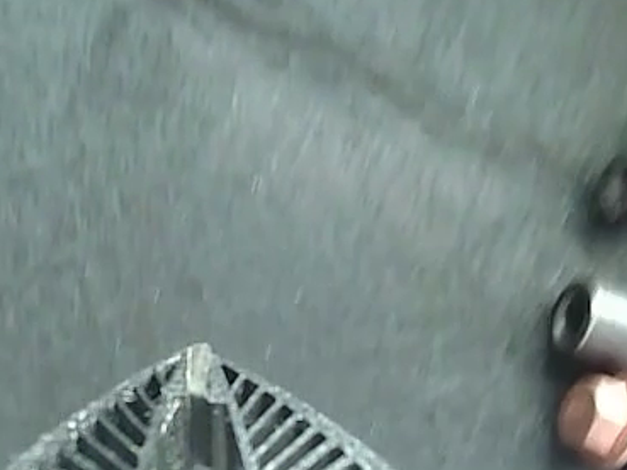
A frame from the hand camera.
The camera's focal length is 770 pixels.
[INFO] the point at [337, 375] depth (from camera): 21 cm
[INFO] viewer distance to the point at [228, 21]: 25 cm
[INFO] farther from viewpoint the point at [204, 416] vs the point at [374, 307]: the point at [374, 307]
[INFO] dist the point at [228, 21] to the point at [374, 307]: 11 cm
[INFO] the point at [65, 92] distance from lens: 24 cm
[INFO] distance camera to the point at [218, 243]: 23 cm
